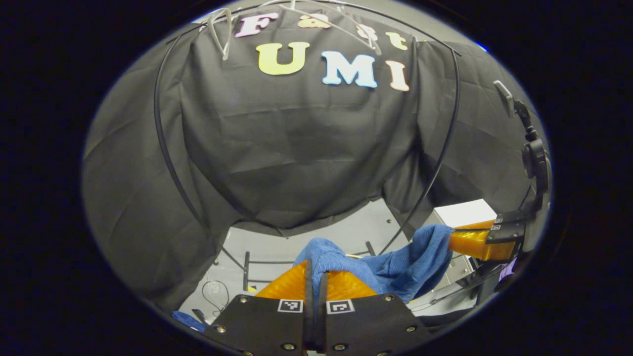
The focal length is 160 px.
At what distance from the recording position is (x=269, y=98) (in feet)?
2.486

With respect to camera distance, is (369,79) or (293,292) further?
(369,79)

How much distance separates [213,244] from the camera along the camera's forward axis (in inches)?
38.75

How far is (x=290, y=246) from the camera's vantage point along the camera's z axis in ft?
3.576

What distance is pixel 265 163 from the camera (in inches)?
37.23

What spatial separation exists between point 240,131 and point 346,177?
784 mm

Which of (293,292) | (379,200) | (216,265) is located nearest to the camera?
(293,292)

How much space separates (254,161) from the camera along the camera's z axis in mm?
925

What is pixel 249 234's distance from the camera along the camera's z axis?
118.9 cm

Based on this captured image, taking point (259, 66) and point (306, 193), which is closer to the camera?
point (259, 66)

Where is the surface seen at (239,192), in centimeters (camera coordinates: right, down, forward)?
(-54.1, 9.8, 102.5)

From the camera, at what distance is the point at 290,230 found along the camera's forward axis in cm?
120.5

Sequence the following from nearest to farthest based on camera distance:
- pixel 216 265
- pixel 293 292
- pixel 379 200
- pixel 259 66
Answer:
pixel 293 292 < pixel 259 66 < pixel 216 265 < pixel 379 200

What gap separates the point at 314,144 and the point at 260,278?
111.6 centimetres

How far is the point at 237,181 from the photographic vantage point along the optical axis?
0.973 m

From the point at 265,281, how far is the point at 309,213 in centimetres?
70.5

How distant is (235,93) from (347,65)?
2.318 feet

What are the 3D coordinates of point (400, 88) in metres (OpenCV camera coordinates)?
(0.610, -0.752, 0.825)

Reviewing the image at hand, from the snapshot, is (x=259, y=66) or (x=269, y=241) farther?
(x=269, y=241)

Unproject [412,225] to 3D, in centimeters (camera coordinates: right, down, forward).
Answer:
(79.3, 41.7, 107.0)

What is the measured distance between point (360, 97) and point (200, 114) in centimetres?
101.3

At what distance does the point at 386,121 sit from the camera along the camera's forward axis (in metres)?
0.933

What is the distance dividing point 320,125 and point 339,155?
0.834 feet
